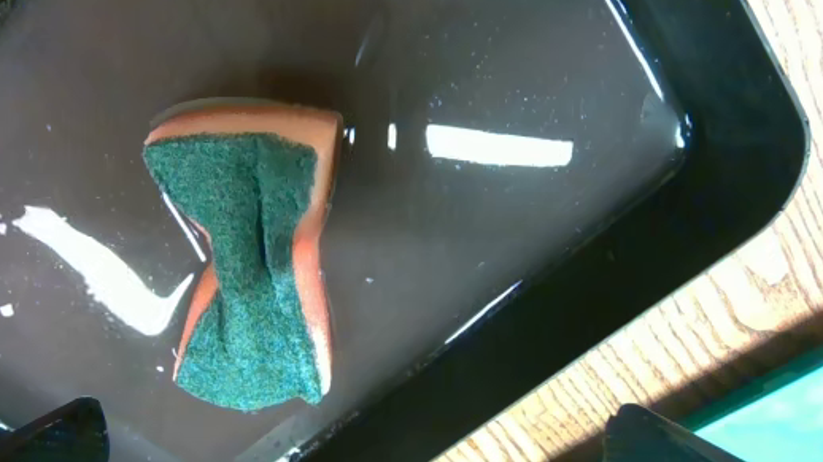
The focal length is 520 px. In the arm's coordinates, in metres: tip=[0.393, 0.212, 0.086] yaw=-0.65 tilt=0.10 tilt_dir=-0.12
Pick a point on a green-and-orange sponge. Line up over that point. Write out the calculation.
Green-and-orange sponge: pixel (245, 267)
Spot straight below the gripper: (334, 242)
Offset right in the image ≈ -0.026 m
Offset up in the image ≈ 0.006 m (measured in the arm's xy plane; from this camera angle, the point appears below the landing spot)
Image right, in the arm's axes = (cos(yaw), sin(yaw)) = (cos(-0.65), sin(-0.65)) = (0.796, -0.605)
Image up, in the arm's axes = (-sin(yaw), cos(yaw)) = (0.605, 0.796)
Move = offset right × image right + offset up × image up = -0.026 × (0.796, -0.605) + 0.006 × (0.605, 0.796) = (-0.017, 0.021) m
New position = tip + move = (0.393, 0.212) + (-0.017, 0.021) = (0.376, 0.233) m
Length of the move = √((-0.017)² + 0.021²) = 0.027 m
Already lined up (within 0.02 m)? 0.027 ≥ 0.02, so no
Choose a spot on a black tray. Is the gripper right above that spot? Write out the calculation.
Black tray: pixel (714, 132)
Spot straight below the gripper: (334, 242)
Offset right in the image ≈ 0.115 m
Offset up in the image ≈ 0.039 m
Image right, in the arm's axes = (cos(yaw), sin(yaw)) = (cos(-0.65), sin(-0.65)) = (0.796, -0.605)
Image up, in the arm's axes = (-sin(yaw), cos(yaw)) = (0.605, 0.796)
Move = offset right × image right + offset up × image up = 0.115 × (0.796, -0.605) + 0.039 × (0.605, 0.796) = (0.115, -0.039) m
New position = tip + move = (0.393, 0.212) + (0.115, -0.039) = (0.508, 0.173) m
Length of the move = √(0.115² + (-0.039)²) = 0.121 m
Lined up (within 0.02 m)? 0.121 ≥ 0.02, so no
